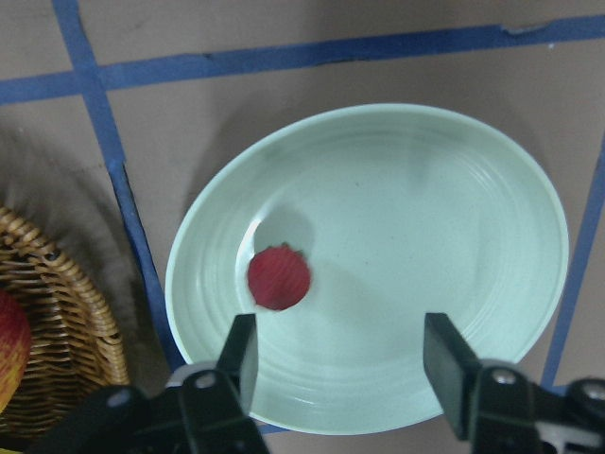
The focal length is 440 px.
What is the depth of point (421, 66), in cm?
19.0
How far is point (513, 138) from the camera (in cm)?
21.1
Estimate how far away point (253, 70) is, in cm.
18.5
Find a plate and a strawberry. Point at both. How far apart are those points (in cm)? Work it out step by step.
Plate: pixel (417, 212), depth: about 21.7 cm
Strawberry: pixel (278, 270), depth: about 22.0 cm
Gap in the image plane: about 7.4 cm
Depth gap = 22.0 - 21.7 = 0.3 cm
Total distance = sqrt(gap in the image plane^2 + depth gap^2) = sqrt(7.4^2 + 0.3^2) = 7.4 cm
